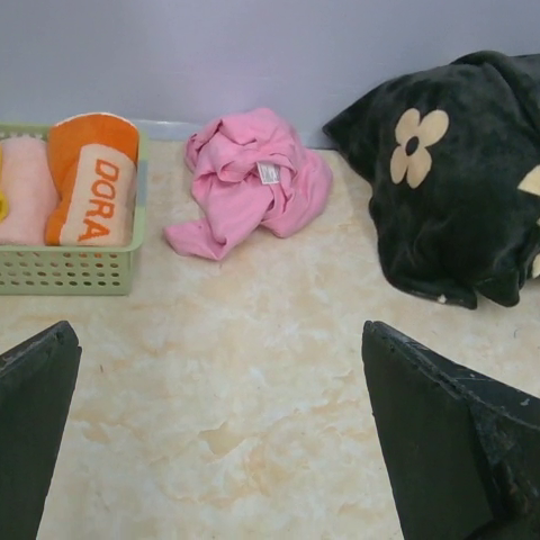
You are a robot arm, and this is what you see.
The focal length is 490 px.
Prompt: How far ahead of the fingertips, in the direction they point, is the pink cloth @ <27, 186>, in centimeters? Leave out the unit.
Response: 32.6

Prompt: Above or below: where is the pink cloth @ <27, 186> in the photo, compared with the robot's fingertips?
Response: above

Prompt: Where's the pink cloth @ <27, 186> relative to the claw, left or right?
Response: left

